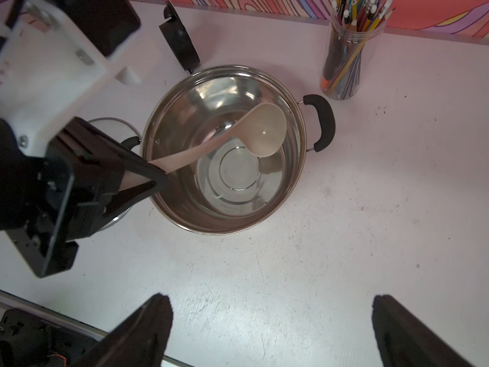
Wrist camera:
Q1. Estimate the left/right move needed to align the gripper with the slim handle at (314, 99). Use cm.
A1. right 5.6 cm

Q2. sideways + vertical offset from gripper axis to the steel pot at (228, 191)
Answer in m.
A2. left 0.101 m, down 0.114 m

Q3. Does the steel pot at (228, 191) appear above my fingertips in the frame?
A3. yes

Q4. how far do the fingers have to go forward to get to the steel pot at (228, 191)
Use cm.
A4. about 32.5 cm

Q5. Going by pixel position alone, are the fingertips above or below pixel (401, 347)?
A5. above

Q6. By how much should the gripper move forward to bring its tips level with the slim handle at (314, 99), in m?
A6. about 0.280 m

